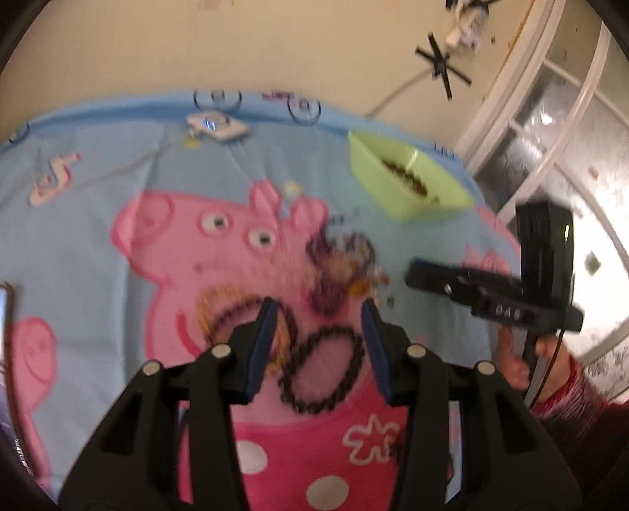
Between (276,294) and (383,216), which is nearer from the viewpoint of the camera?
(276,294)

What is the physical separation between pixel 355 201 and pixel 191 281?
208mm

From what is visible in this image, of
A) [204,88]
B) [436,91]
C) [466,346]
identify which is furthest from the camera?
[436,91]

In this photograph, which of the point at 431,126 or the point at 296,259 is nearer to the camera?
the point at 296,259

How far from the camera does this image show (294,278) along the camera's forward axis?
0.192m

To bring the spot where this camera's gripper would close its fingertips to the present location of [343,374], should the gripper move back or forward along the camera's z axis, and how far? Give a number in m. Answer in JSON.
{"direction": "forward", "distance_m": 0.022}

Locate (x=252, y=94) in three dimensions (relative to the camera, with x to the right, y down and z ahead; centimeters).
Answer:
(-10.8, -25.9, 33.5)

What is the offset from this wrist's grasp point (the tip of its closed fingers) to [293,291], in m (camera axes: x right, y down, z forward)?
(-0.018, -0.003, 0.053)

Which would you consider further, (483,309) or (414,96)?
(414,96)

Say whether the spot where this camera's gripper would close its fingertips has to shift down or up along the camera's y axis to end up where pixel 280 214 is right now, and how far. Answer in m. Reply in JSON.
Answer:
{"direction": "up", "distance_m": 0.069}

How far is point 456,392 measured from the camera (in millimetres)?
63

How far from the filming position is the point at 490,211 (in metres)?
0.487

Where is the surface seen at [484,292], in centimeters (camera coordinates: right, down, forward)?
(11.7, 3.0, 14.0)

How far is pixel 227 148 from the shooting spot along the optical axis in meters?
0.282

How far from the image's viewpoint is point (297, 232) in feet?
0.737

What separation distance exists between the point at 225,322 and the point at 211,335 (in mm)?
14

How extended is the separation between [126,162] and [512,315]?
397 millimetres

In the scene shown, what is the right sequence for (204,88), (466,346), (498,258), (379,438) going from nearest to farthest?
(379,438) < (466,346) < (204,88) < (498,258)

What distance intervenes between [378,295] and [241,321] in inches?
4.67

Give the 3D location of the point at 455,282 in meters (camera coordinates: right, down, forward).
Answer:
(0.109, 0.025, 0.168)

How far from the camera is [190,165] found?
0.240m

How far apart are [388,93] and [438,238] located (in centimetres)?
35.3

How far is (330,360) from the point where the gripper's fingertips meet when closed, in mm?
50

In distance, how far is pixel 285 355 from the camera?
14.9cm

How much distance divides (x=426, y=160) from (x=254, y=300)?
373 mm

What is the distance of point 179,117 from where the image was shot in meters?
0.293

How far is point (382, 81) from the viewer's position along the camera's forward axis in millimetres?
411
